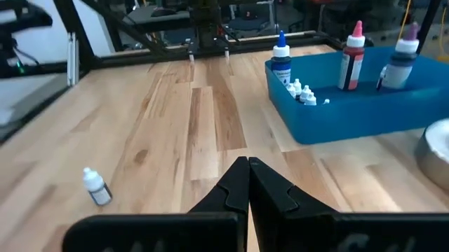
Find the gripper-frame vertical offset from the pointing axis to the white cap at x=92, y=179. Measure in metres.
Shift 0.084 m down.
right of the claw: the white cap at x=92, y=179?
no
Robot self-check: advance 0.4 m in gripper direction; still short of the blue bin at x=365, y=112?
no
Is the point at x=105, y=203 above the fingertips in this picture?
No.
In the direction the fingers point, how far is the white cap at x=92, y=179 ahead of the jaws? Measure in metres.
About 0.113 m along the axis.
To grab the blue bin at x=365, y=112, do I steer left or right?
Going by the photo, right.
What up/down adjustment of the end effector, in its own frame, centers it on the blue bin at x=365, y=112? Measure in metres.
Move 0.029 m down.
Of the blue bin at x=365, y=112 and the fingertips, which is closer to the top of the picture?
The blue bin at x=365, y=112 is closer to the top edge than the fingertips.
